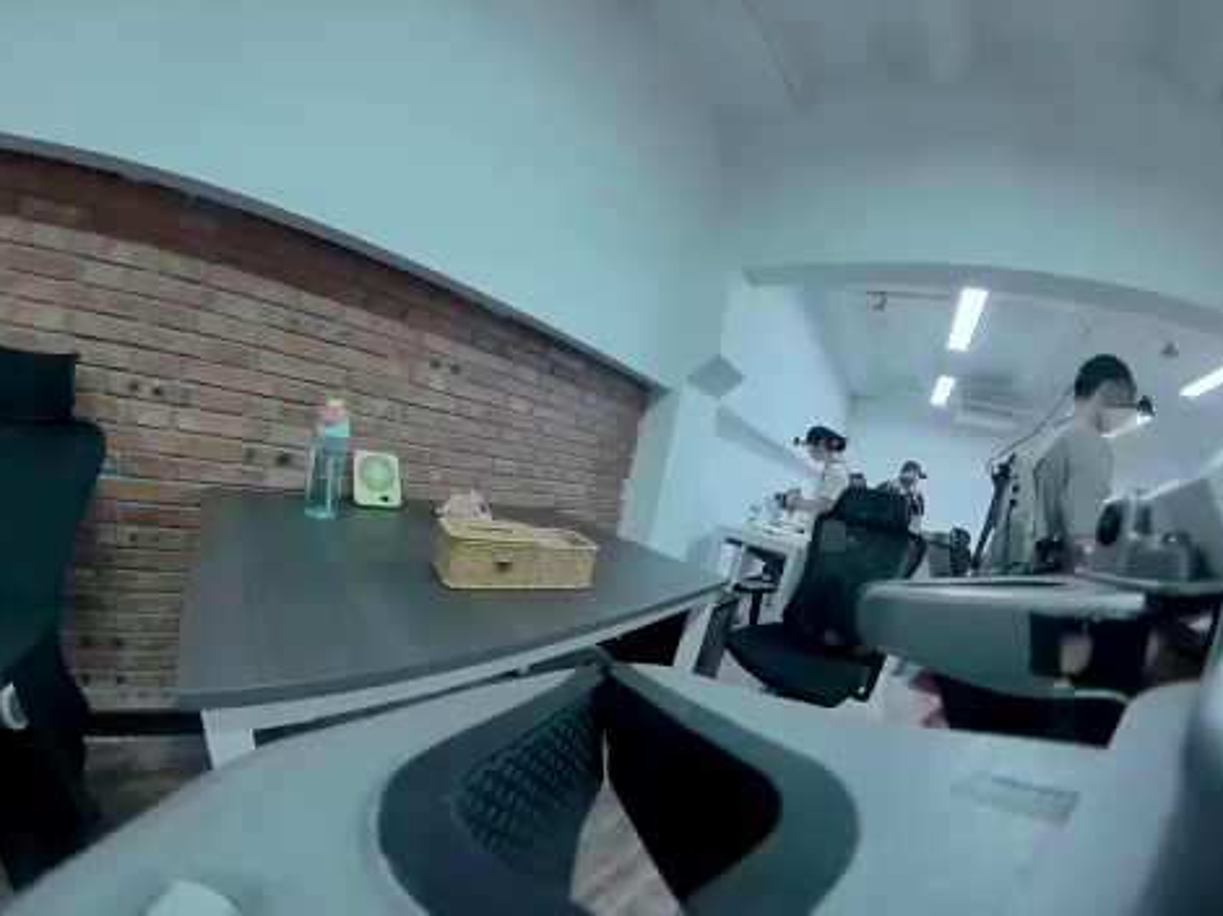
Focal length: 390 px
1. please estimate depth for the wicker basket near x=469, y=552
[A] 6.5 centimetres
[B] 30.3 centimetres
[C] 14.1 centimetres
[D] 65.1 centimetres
D
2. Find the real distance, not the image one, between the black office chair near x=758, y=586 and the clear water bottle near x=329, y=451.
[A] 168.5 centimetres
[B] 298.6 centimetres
A
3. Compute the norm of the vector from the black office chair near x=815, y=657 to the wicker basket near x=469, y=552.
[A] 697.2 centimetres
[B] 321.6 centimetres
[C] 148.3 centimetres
C
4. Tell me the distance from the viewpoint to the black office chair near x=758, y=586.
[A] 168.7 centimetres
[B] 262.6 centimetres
A
